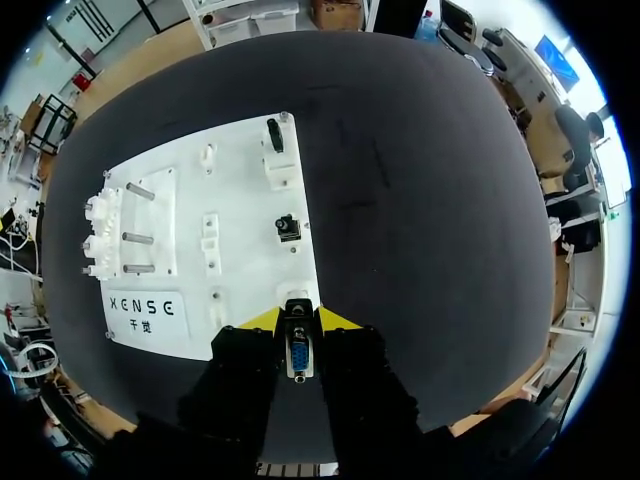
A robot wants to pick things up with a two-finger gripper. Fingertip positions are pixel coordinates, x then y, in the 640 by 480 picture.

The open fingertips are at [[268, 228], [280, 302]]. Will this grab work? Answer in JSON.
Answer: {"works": false, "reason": "finger_hits_object"}

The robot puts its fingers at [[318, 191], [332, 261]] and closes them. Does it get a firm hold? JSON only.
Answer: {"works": false, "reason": "misses"}

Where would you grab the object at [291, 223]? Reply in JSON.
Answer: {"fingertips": [[269, 245], [312, 221]]}

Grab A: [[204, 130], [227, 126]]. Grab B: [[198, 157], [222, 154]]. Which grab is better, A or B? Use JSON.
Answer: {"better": "B", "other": "misses"}

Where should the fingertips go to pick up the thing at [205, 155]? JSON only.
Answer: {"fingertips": [[196, 159], [224, 153]]}

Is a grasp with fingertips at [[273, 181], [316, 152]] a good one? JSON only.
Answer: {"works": false, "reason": "slips"}

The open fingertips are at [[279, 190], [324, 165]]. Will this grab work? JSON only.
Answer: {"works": false, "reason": "slips"}

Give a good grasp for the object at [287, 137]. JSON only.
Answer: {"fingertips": [[255, 158], [297, 130]]}

